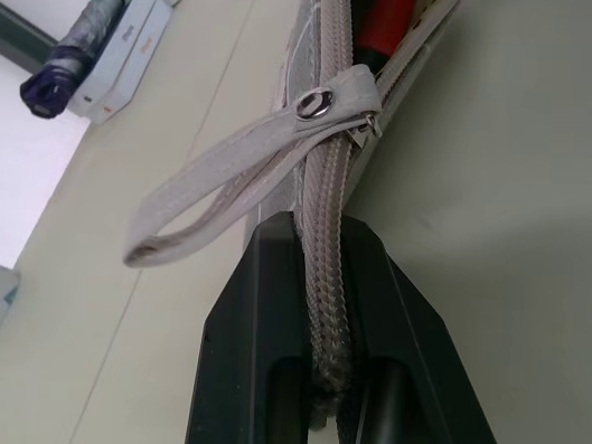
Which is closer: the red marker at pixel 385,26, the white strap at pixel 251,162?

The white strap.

Does the width of the white strap at pixel 251,162 exceed 3 cm? Answer yes or no.

No.

Please estimate how far the red marker at pixel 385,26 lies from the white strap at pixel 251,162.

About 7.1 cm.

